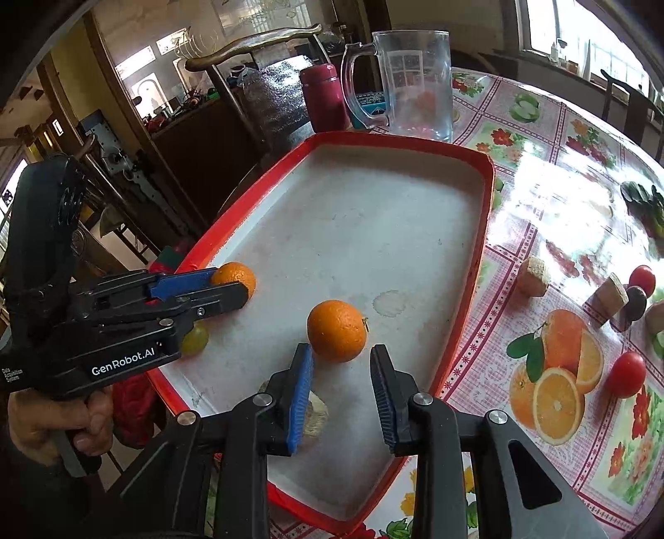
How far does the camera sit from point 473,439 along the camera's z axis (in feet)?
0.206

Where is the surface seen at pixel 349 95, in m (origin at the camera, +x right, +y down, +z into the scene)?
(0.013, -0.207, 0.223)

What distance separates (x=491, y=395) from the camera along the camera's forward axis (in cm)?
11.6

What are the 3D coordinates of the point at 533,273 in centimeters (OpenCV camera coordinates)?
(12.4, -0.8, 12.7)

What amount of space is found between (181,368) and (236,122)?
0.592 metres

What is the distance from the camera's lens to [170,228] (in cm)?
94.3

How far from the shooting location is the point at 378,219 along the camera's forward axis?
0.672 ft

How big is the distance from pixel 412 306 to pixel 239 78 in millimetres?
1170

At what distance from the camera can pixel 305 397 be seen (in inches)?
3.65

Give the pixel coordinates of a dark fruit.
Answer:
(636,303)

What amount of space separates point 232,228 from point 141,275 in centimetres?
9.7

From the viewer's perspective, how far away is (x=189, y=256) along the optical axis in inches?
7.45

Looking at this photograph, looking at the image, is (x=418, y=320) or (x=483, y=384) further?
(x=418, y=320)

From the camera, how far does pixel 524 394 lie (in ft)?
0.359

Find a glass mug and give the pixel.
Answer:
(410,87)

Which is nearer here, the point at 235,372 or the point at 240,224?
the point at 235,372

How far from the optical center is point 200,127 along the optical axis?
0.773 meters

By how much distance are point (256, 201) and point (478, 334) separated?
0.223m

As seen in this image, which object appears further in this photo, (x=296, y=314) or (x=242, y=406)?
(x=296, y=314)

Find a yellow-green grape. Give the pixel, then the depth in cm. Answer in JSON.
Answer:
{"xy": [195, 338], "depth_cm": 15.7}

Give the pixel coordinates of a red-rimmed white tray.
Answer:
(486, 198)
